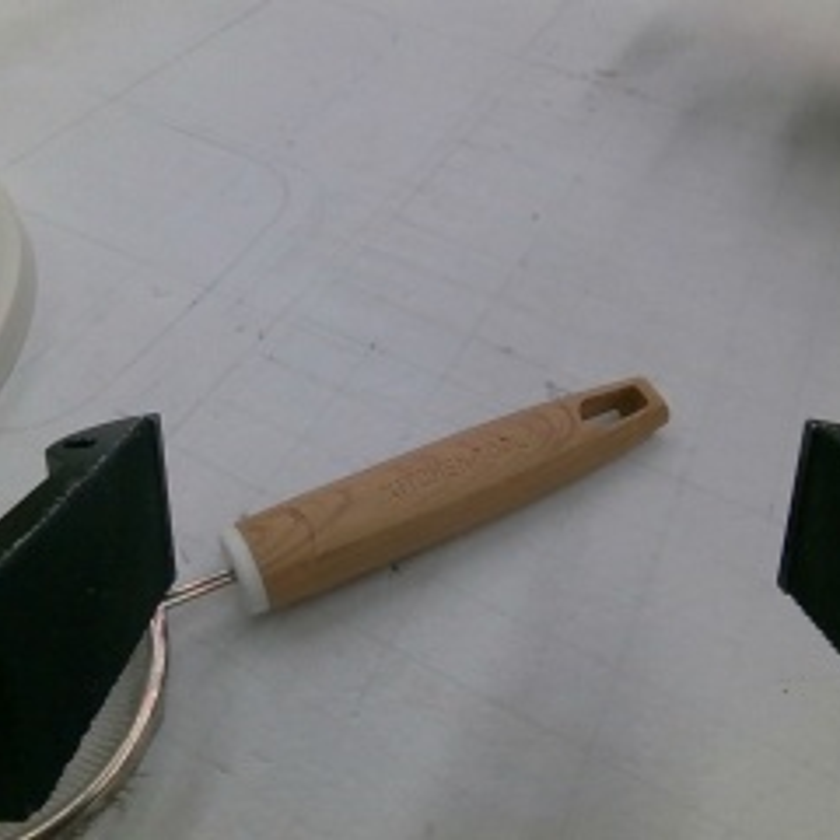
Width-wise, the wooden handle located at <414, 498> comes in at 2.1 cm.
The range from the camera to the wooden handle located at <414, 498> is 17.3 cm.
